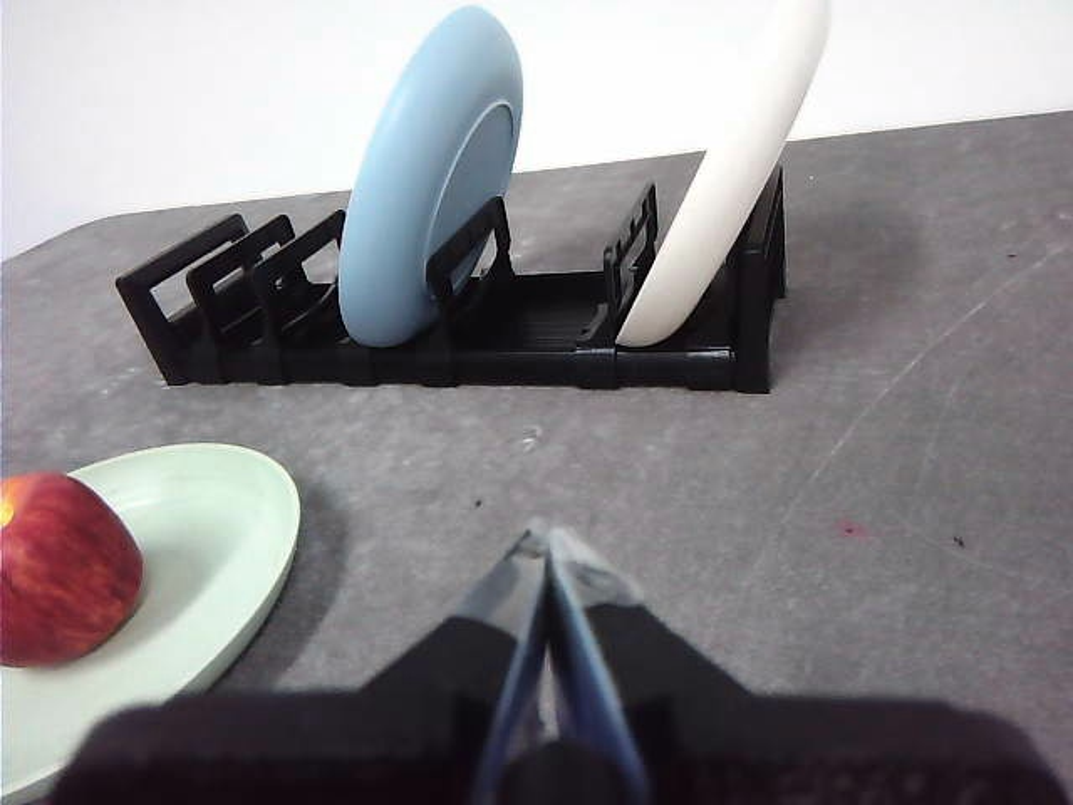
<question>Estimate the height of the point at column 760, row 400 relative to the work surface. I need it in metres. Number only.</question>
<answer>0.000</answer>
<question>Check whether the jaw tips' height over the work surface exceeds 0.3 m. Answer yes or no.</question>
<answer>No</answer>
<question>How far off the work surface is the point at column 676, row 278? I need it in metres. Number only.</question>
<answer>0.075</answer>
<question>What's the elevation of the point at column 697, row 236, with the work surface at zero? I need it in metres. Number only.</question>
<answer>0.095</answer>
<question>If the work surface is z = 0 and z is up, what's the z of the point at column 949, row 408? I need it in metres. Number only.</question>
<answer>0.000</answer>
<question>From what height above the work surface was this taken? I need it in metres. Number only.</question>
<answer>0.219</answer>
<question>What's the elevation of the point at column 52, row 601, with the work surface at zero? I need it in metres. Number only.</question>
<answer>0.044</answer>
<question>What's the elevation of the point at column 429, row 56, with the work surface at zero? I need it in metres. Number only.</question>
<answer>0.175</answer>
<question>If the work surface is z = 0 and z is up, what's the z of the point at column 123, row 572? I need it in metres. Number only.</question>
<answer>0.031</answer>
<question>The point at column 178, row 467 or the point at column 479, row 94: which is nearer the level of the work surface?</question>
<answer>point at column 178, row 467</answer>
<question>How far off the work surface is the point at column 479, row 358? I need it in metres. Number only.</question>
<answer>0.016</answer>
